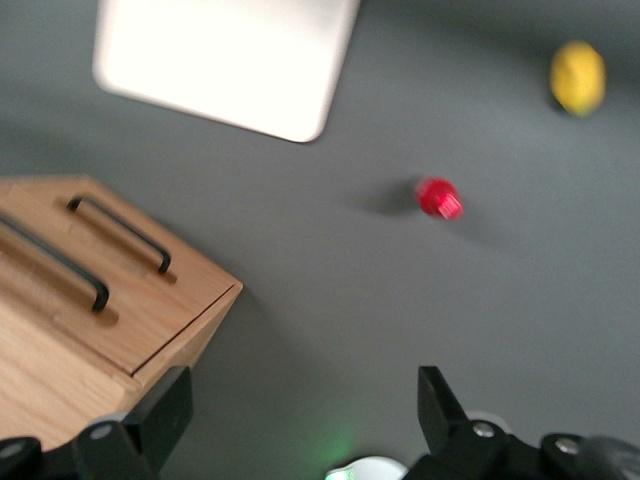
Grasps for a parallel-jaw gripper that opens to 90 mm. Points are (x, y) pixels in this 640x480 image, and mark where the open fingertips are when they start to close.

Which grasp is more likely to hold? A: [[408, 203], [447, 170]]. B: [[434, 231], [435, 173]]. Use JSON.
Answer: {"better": "B", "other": "misses"}

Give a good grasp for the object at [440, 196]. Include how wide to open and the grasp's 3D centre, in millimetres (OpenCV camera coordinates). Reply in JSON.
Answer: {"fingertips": [[422, 218], [460, 185]], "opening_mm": 64, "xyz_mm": [153, -50, 506]}

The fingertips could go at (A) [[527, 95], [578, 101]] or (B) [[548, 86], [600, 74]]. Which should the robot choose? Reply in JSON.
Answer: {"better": "B", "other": "finger_hits_object"}

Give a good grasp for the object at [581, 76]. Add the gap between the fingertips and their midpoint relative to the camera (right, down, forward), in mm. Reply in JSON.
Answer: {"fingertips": [[547, 81], [602, 79]], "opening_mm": 76, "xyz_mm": [368, -236, 562]}

